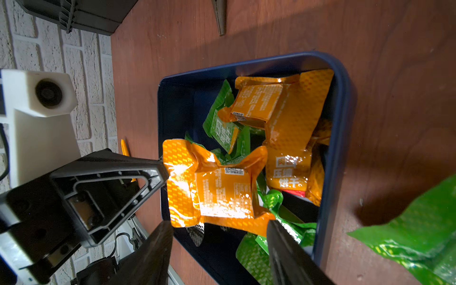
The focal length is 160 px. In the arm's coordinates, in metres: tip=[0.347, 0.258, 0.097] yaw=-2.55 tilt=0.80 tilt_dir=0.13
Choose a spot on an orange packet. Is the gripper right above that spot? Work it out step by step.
Orange packet: pixel (222, 192)
Spot straight below the gripper: (247, 213)
Error right in the picture ≈ -0.017 m
Error up in the picture ≈ 0.012 m
Picture right, in the arm's axes = (cos(yaw), sin(yaw)) = (cos(-2.55), sin(-2.55)) = (-0.830, -0.558)
Picture up, in the arm's axes = (-sin(yaw), cos(yaw)) = (0.558, -0.830)
Move = error right × picture right + error up × picture up = -0.017 × (-0.830, -0.558) + 0.012 × (0.558, -0.830) = (0.021, 0.000) m
Goal = tip + move = (0.347, 0.258) + (0.021, 0.000) = (0.368, 0.258) m
Length of the move = √(0.021² + 0.000²) = 0.021 m
Lined up (within 0.02 m)? 0.021 ≥ 0.02, so no
